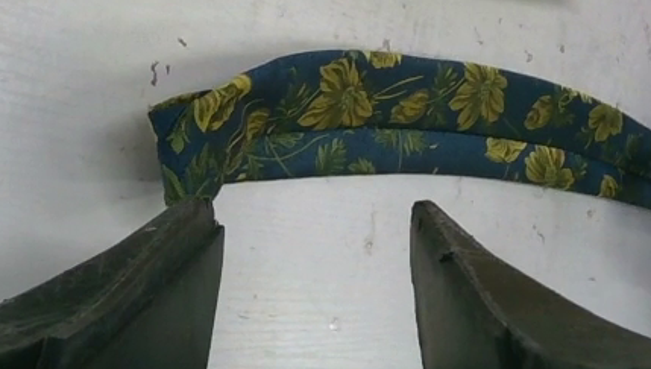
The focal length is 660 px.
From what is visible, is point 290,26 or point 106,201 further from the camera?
point 290,26

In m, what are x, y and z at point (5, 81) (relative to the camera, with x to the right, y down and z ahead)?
(-0.099, -0.032, 0.201)

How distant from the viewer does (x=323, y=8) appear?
10.97 inches

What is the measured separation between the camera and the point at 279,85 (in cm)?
23.5

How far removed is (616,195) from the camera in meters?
0.434

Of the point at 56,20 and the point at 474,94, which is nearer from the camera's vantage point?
the point at 56,20

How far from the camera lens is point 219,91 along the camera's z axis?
0.215m

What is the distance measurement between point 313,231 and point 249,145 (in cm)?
5.4

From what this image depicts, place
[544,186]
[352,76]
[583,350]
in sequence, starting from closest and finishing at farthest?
[583,350]
[352,76]
[544,186]

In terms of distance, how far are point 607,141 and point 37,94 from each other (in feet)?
1.096

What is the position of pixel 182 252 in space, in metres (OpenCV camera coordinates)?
(-0.024, 0.011, 0.113)

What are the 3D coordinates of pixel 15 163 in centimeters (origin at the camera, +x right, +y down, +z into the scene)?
(-9.6, -0.7, 20.4)

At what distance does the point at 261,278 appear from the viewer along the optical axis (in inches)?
10.43

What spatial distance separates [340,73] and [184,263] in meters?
0.154

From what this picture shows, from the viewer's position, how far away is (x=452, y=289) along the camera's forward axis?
94 millimetres

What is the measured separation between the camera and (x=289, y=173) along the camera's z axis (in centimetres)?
26.6

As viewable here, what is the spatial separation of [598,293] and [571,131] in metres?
0.121

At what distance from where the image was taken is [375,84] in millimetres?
270

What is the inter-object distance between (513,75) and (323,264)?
143 millimetres

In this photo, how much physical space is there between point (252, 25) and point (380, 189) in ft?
0.319

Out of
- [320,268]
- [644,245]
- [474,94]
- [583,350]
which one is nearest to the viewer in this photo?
[583,350]

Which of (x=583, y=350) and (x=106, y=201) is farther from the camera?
(x=106, y=201)

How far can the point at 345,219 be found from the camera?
0.292 m
